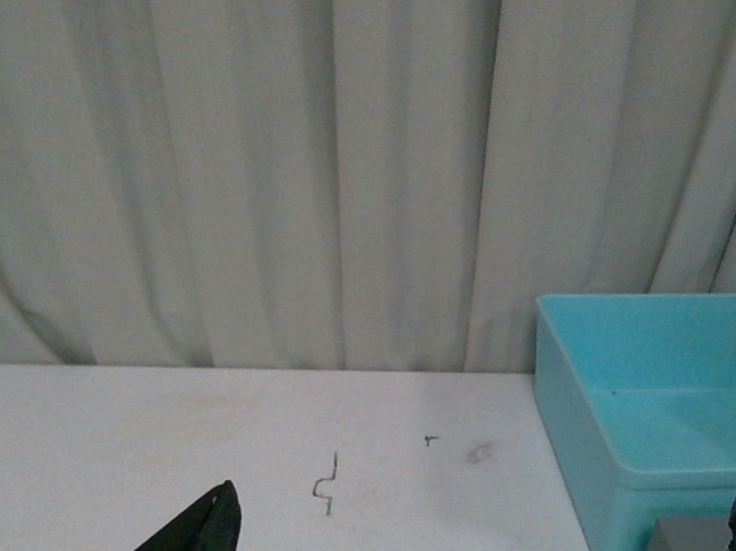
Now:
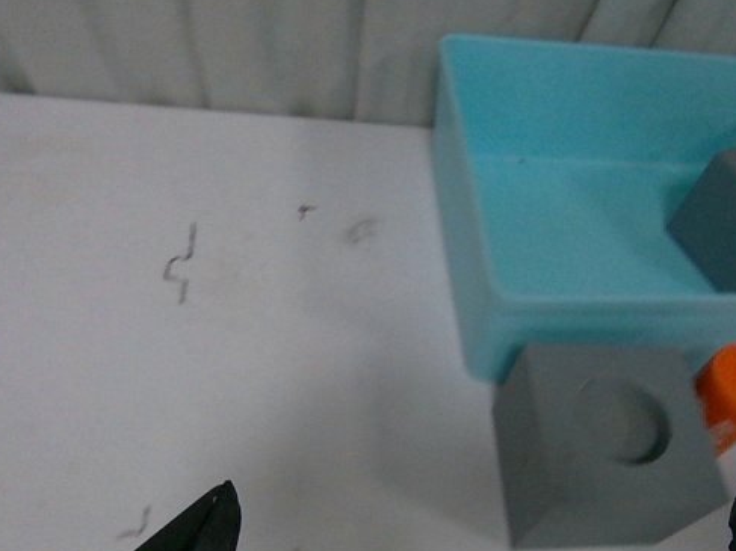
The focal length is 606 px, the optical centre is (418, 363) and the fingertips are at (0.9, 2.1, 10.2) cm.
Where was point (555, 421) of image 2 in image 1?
out of view
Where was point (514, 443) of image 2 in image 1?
out of view
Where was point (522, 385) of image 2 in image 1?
out of view
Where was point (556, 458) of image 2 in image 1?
out of view
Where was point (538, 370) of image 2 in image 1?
[675, 539]
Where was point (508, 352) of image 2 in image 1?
[639, 536]
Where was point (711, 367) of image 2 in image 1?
out of view
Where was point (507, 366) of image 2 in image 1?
out of view
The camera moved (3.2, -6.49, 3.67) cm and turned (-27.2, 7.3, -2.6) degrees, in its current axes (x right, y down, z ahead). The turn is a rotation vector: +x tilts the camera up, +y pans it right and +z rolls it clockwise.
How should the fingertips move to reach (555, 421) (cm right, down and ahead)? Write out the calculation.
Same point in image 1: out of view, so can't triangulate
Depth by eye: about 29.0 cm
Right of the camera = (x - centre x) * depth / focal length = (555 - 418) * 29.0 / 606 = 6.6 cm
Down from the camera = (y - centre y) * depth / focal length = (421 - 363) * 29.0 / 606 = 2.8 cm
Offset = (right, down, depth) - fingertips = (6.6, 2.8, 29.0) - (0.9, 2.1, 10.2) = (5.7, 0.7, 18.8) cm
Between the fingers? no
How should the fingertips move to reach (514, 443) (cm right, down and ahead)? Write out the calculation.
Same point in image 1: out of view, so can't triangulate
Depth by eye: about 32.6 cm
Right of the camera = (x - centre x) * depth / focal length = (514 - 418) * 32.6 / 606 = 5.2 cm
Down from the camera = (y - centre y) * depth / focal length = (443 - 363) * 32.6 / 606 = 4.3 cm
Offset = (right, down, depth) - fingertips = (5.2, 4.3, 32.6) - (0.9, 2.1, 10.2) = (4.3, 2.2, 22.4) cm
Between the fingers? no
